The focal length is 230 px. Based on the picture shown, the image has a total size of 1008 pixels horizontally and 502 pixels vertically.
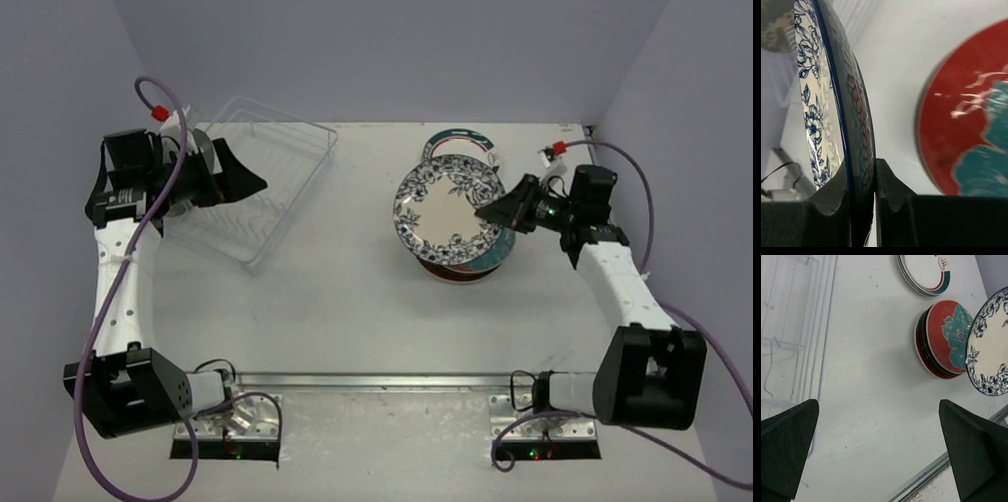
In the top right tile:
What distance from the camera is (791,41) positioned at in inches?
27.53

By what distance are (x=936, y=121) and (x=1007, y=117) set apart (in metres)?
0.08

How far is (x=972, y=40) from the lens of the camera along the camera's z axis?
27.4 centimetres

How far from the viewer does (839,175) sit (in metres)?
0.11

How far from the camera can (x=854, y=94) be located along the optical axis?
0.335ft

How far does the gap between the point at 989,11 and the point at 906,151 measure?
0.24 metres

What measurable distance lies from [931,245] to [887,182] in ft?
0.22

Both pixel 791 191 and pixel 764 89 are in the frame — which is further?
pixel 764 89

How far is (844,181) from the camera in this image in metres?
0.10

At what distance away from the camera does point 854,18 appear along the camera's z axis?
0.56 meters

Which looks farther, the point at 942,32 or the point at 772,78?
the point at 772,78

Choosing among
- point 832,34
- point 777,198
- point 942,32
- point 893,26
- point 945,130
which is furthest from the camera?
point 777,198

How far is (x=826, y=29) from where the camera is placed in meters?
0.10

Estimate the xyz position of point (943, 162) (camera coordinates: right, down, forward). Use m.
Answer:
(0.073, 0.049, 0.286)

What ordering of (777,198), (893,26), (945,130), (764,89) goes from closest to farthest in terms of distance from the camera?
(945,130) < (893,26) < (777,198) < (764,89)

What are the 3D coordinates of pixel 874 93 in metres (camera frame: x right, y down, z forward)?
(-0.022, -0.062, 0.473)

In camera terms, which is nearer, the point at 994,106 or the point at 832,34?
the point at 832,34

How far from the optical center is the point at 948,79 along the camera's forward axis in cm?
29.5

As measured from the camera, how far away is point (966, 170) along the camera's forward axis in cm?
26.8

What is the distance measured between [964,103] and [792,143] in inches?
24.75

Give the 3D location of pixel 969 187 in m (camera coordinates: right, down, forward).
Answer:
(0.095, 0.073, 0.259)

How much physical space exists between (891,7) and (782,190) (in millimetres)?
561

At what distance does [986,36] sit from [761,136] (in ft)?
2.73
